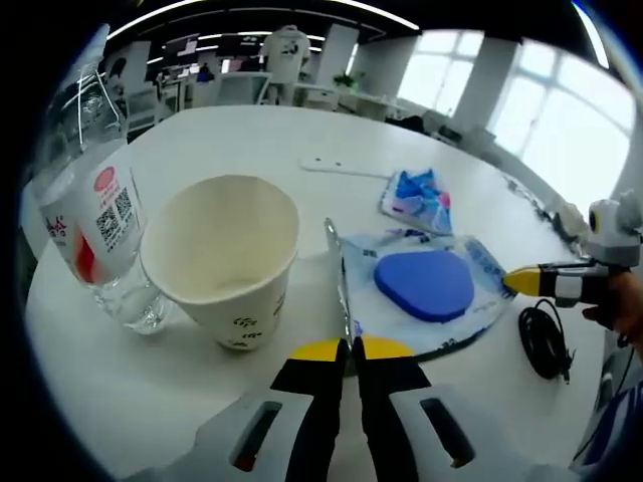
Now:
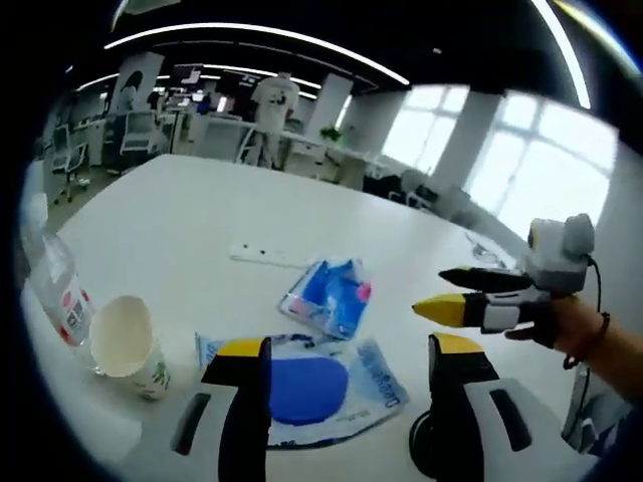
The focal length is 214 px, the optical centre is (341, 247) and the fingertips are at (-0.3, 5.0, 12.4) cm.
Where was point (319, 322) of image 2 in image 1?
[425, 219]
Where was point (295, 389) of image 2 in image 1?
[429, 284]
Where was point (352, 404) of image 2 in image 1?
[479, 295]
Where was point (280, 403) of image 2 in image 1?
[422, 299]
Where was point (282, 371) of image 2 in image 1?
[411, 265]
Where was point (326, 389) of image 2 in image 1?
[456, 280]
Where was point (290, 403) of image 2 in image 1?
[430, 298]
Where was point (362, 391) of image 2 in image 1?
[481, 283]
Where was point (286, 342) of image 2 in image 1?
[402, 239]
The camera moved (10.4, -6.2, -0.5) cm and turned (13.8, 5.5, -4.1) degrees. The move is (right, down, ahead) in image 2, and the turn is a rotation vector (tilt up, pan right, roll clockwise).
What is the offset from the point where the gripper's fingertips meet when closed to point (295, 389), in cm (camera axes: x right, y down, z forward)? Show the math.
In image 1: (429, 284)
Lens distortion: too large to triangulate
Depth ≈ 17.2 cm
Right of the camera ≈ -4.5 cm
Down from the camera ≈ 13.9 cm
From the fingertips = (right, down, depth) - fingertips = (-4.5, 13.9, 17.2) - (-0.3, 5.0, 12.4) = (-4.2, 8.9, 4.8) cm
Would the fingertips close on that exact spot? no
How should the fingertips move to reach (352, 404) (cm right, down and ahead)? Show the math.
In image 1: (479, 295)
Lens distortion: too large to triangulate
Depth ≈ 17.9 cm
Right of the camera ≈ 1.1 cm
Down from the camera ≈ 16.4 cm
From the fingertips = (right, down, depth) - fingertips = (1.1, 16.4, 17.9) - (-0.3, 5.0, 12.4) = (1.4, 11.4, 5.5) cm
Would the fingertips close on that exact spot? no
